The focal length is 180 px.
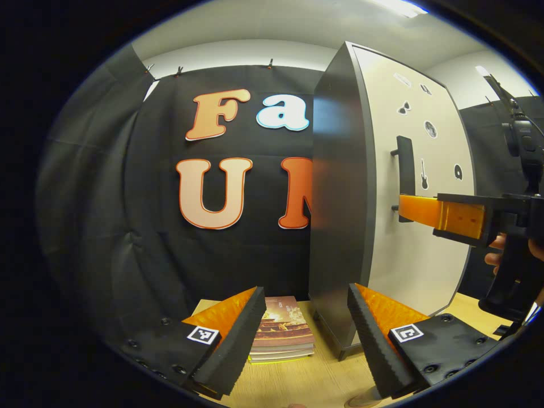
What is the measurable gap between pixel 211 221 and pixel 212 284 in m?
0.319

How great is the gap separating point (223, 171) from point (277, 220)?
0.974 ft

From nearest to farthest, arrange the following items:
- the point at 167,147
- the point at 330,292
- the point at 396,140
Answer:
the point at 396,140 → the point at 330,292 → the point at 167,147

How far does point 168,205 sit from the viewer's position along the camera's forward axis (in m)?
0.694

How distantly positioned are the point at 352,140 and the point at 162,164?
2.477 feet

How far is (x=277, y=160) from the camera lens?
688 mm

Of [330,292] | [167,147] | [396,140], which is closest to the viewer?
[396,140]

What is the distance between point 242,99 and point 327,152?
56.7 centimetres

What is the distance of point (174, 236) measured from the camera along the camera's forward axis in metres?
0.698

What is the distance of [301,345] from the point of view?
30.9 cm

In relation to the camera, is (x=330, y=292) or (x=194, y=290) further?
(x=194, y=290)

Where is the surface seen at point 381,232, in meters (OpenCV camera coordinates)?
(0.164, 0.050, 0.239)

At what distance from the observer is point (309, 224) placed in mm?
685

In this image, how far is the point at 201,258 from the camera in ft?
2.286

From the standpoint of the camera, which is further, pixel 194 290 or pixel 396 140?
pixel 194 290

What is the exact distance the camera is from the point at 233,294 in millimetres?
700

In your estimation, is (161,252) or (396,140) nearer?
(396,140)

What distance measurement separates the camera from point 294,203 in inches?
26.86

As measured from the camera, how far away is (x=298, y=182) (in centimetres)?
68.1

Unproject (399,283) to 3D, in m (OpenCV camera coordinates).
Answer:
(0.224, 0.167, 0.243)

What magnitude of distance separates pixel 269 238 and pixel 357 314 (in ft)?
1.972

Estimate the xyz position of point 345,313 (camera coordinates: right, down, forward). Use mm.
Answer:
(132, 246, 278)

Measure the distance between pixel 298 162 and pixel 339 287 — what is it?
1.708 feet
